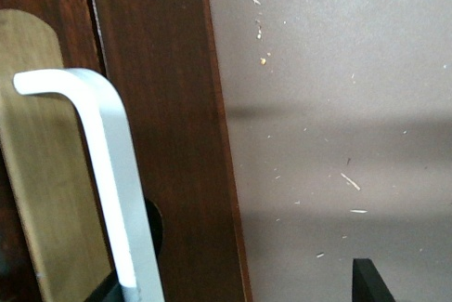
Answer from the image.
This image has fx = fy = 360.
The range from the camera to the brass plate at (20, 169) is 120 mm.
To center on the brass plate at (20, 169), the arm must translate left.
